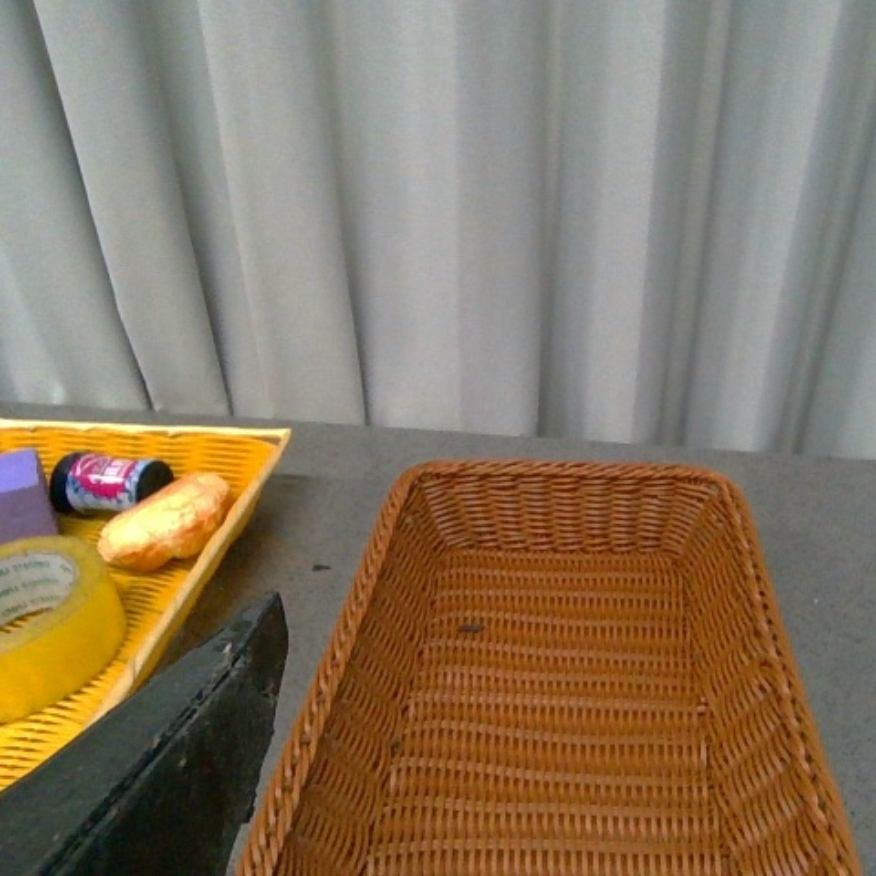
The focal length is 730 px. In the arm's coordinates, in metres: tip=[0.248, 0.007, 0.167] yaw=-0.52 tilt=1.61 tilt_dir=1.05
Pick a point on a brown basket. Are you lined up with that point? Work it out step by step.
Brown basket: pixel (557, 688)
Going straight down, the gripper lands: below the image
Gap right in the image ≈ 0.011 m
Gap up in the image ≈ 0.232 m
Image right, in the arm's axes = (cos(yaw), sin(yaw)) = (cos(-0.52), sin(-0.52)) = (0.868, -0.497)
Image up, in the arm's axes = (-sin(yaw), cos(yaw)) = (0.497, 0.868)
Move = gap right * image right + gap up * image up = 0.011 * (0.868, -0.497) + 0.232 * (0.497, 0.868) = (0.125, 0.196) m
Target = tip + move = (0.248, 0.007) + (0.125, 0.196) = (0.373, 0.203) m
Length of the move = sqrt(0.125^2 + 0.196^2) = 0.232 m
Lined up (within 0.02 m)? 0.232 >= 0.02, so no
